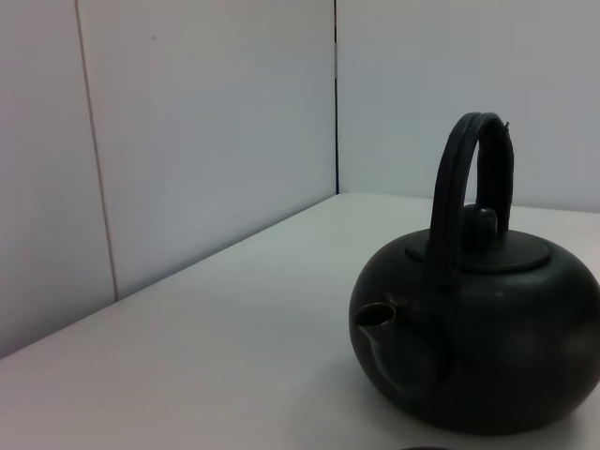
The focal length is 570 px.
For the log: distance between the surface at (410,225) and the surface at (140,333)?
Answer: Approx. 34 cm
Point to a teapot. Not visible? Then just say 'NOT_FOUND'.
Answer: (487,348)
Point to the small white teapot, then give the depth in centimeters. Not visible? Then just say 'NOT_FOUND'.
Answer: NOT_FOUND
